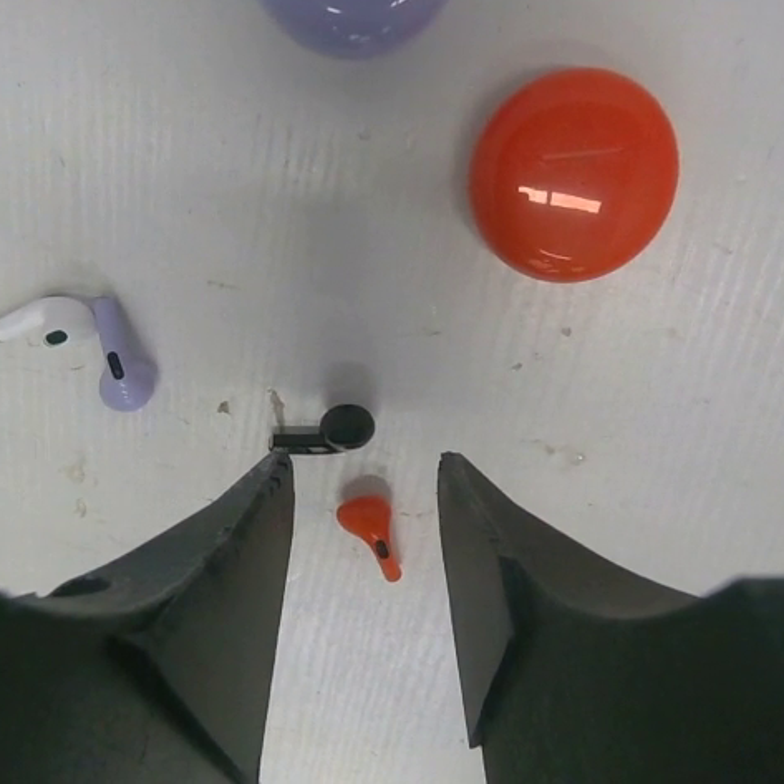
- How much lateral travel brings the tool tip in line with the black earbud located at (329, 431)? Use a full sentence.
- I need to move sideways to line up with the black earbud located at (329, 431), and the move is 11 millimetres to the left.
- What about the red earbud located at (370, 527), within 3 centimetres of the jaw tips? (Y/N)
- N
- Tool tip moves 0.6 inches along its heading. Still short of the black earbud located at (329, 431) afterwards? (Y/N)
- Y
